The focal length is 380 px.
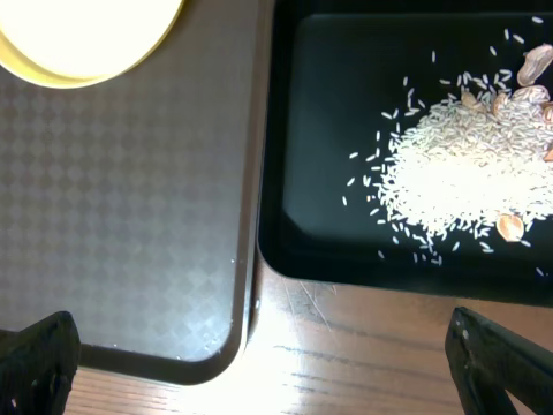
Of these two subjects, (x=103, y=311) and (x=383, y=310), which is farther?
(x=103, y=311)

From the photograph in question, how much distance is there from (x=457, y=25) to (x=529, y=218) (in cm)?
13.3

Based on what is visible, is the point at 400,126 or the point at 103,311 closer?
the point at 400,126

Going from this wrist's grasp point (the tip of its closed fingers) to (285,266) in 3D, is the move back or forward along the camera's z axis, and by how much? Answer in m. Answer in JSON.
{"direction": "forward", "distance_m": 0.161}

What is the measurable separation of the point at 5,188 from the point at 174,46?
182 millimetres

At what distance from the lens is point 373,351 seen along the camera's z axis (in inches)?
10.62

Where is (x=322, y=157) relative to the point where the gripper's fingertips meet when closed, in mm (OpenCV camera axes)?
(37, -69, 169)

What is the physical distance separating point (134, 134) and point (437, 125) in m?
0.216

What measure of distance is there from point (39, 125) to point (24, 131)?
0.015 m

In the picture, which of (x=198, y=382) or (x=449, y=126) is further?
(x=198, y=382)

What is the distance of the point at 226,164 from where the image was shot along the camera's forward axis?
27.1 centimetres

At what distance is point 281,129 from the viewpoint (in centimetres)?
26.4

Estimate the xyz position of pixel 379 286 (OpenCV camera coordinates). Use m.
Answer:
(0.063, 0.049, 0.235)

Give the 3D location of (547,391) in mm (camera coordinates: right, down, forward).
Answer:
(45, 31, 65)

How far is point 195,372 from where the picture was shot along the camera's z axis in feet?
0.910

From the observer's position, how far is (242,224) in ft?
0.890

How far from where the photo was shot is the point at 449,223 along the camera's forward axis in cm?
25.6

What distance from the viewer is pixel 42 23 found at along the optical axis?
277 mm

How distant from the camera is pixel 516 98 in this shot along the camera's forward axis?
0.245 meters

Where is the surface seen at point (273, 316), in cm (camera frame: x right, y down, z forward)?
(-0.3, 8.0, 27.6)

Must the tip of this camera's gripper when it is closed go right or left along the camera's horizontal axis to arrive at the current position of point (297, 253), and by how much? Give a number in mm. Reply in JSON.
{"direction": "right", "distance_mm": 21}

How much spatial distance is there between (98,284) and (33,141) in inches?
4.97

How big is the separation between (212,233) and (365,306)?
12.2 cm

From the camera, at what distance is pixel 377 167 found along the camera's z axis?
0.259m

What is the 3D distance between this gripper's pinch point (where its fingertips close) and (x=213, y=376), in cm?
20.1
